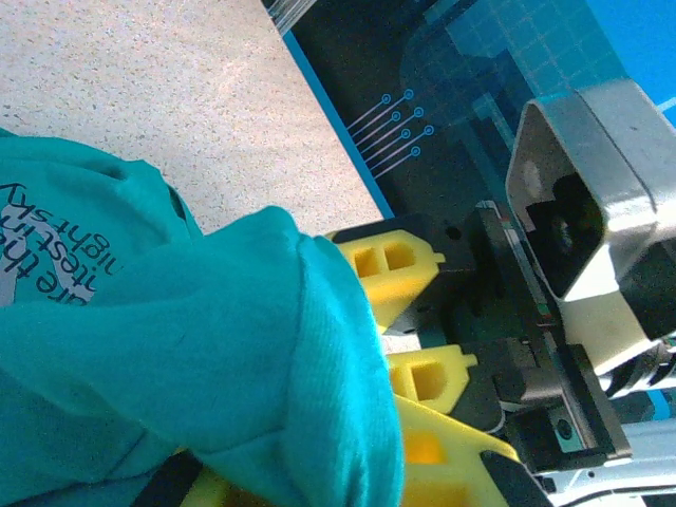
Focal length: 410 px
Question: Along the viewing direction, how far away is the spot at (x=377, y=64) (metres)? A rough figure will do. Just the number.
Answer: 0.74

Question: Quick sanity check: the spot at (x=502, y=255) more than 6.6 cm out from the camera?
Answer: yes

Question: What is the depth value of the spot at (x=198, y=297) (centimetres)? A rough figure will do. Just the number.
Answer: 7

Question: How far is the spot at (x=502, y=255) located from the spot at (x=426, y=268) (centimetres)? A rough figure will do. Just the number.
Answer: 3

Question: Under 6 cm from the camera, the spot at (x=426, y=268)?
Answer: no

